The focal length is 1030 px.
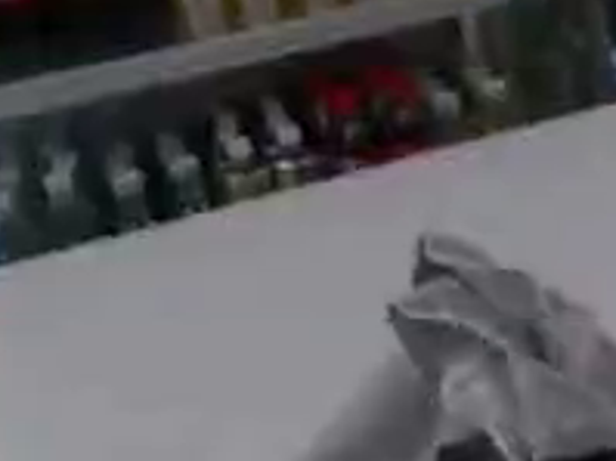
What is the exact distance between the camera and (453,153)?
1.904 feet

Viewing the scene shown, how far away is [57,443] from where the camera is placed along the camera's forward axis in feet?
1.31

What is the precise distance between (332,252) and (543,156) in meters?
0.14

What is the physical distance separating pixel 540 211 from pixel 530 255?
0.148 feet

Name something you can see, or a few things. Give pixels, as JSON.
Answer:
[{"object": "grey cloth", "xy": [521, 369]}]

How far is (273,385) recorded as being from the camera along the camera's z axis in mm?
403

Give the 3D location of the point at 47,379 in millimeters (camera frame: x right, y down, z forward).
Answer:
(-105, 61, 445)

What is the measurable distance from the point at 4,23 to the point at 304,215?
2.711ft

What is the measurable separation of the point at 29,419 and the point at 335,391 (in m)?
0.12

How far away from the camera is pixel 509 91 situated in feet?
4.56

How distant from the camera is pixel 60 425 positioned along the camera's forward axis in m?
0.41

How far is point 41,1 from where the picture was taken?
125.4 cm

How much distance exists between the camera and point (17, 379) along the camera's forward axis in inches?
17.76

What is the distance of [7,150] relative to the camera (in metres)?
1.47

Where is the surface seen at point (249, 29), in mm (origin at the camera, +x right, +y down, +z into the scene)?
(-68, -252, 1302)
